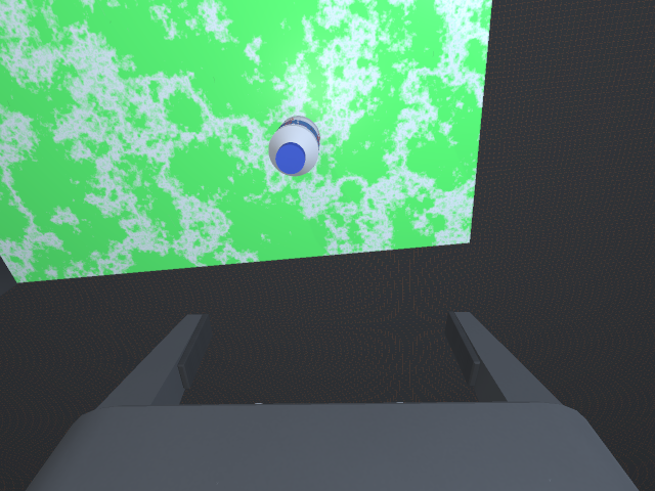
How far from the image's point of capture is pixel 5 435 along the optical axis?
1931 millimetres

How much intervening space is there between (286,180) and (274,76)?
0.432 ft

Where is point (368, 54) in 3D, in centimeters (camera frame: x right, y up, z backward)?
(4.9, 22.8, -41.7)

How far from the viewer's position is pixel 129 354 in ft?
5.411

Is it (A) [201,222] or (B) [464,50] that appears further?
(A) [201,222]

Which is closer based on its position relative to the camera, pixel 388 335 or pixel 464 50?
pixel 464 50

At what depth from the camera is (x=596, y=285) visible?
1458mm

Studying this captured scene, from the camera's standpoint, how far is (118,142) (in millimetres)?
466

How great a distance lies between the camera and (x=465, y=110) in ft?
1.462

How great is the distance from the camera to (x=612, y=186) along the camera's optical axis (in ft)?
4.138

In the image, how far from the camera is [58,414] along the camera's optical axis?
1.850 meters

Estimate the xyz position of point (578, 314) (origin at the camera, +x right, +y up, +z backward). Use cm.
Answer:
(109.8, -30.2, -152.7)

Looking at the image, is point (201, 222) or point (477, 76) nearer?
point (477, 76)

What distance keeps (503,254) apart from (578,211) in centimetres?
30.2

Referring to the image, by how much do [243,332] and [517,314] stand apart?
3.996 feet

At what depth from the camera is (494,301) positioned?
1.497 m

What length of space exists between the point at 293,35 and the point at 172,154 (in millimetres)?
219
